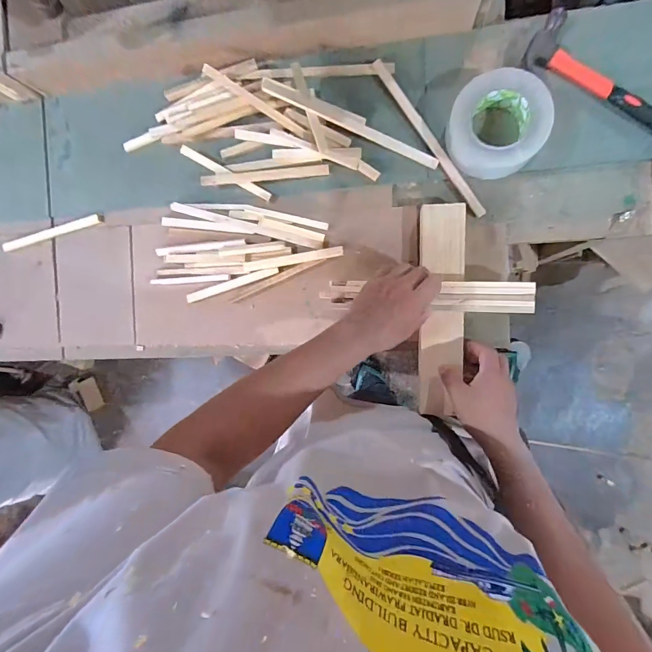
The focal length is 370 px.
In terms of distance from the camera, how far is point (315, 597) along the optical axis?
19.3cm

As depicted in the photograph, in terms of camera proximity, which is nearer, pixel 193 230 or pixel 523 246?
pixel 193 230

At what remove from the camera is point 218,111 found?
23.13 inches

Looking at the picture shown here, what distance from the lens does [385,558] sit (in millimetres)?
250

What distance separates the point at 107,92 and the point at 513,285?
69.1cm

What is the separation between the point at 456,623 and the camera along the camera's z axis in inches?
8.42

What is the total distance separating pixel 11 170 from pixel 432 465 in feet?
3.16

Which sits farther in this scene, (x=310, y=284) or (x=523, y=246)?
(x=523, y=246)

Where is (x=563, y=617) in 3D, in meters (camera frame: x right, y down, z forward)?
(0.142, 0.174, 0.223)

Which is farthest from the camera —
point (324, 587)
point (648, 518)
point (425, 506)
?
point (648, 518)

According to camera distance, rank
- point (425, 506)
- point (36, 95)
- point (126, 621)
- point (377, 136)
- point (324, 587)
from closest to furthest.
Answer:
point (126, 621) → point (324, 587) → point (425, 506) → point (377, 136) → point (36, 95)

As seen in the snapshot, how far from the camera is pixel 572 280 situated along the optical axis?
1.24m

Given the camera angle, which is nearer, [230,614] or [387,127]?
[230,614]

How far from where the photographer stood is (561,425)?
50.37 inches

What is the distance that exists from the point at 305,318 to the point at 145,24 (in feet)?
1.63

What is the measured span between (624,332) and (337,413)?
1.21 meters

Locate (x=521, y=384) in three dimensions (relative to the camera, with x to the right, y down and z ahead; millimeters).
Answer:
(675, 203, 1286)

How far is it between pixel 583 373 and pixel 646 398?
210 millimetres

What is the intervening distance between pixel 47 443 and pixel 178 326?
1096 millimetres

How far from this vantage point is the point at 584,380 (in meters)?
1.27

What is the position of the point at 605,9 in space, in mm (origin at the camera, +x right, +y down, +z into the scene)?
(423, -479, 563)

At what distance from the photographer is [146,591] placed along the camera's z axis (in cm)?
18.4

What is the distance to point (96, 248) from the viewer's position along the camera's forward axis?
0.66 metres
